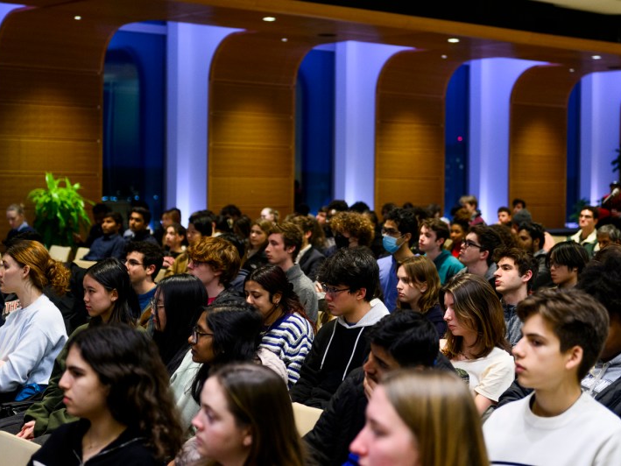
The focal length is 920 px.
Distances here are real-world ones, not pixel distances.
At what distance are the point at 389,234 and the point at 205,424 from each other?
207 inches

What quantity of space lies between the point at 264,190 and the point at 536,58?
4.80 meters

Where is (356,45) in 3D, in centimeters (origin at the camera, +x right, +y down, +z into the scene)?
(77, -315, 1551)

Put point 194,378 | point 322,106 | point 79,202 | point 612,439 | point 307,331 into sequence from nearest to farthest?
point 612,439 → point 194,378 → point 307,331 → point 79,202 → point 322,106

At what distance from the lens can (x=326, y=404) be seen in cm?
420

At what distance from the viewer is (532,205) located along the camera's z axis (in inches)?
707

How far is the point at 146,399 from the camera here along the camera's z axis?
279cm

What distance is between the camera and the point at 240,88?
14.0 metres

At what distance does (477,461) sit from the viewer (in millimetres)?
1908

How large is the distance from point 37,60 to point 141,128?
228 cm

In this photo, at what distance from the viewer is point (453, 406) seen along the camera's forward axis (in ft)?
6.17

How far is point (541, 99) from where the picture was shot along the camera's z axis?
1784 cm

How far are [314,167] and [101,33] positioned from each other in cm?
482

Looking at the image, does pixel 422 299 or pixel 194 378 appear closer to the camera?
pixel 194 378

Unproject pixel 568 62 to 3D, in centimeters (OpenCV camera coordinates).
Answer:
(434, -286, 1543)

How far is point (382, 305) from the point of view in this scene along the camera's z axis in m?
4.62

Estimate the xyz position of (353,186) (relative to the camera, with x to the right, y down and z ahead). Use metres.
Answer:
(0.73, -0.79, 15.58)

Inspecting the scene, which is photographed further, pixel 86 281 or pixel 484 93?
pixel 484 93

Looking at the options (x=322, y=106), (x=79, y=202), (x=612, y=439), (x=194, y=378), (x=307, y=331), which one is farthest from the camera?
(x=322, y=106)

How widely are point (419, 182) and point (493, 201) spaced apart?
2042 mm

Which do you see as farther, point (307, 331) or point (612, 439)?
point (307, 331)

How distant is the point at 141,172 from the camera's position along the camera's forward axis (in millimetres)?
14003

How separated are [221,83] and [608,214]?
5.99 m
